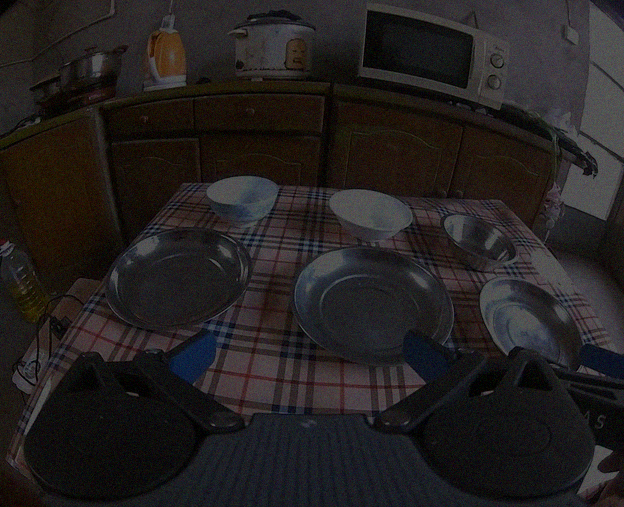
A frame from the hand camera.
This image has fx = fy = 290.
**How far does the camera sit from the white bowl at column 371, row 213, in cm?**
56.6 cm

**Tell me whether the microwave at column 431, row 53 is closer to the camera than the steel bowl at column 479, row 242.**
no

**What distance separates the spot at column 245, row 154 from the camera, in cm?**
81.3 cm

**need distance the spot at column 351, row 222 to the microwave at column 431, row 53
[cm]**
64.9 cm

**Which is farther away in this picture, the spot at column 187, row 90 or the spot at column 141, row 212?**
the spot at column 141, row 212

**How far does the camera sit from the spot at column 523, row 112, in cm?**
68.2 cm

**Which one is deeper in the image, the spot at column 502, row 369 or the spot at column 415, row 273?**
the spot at column 415, row 273

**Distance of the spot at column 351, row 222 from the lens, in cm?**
47.3 cm

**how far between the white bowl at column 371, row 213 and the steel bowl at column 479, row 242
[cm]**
23.9 cm

